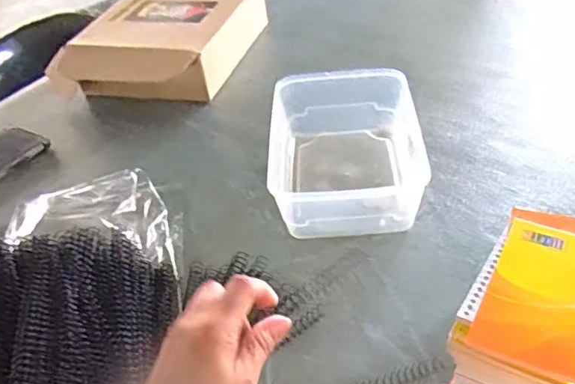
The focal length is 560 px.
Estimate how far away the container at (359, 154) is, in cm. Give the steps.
Endpoints: (350, 70), (350, 236)
Actual size ≈ 18.6 cm
Size in the image = 236 − 70 = 166 px
Distance = focal length × actual size ÷ size in the image = 560 × 18.6 ÷ 166 = 62.7 cm
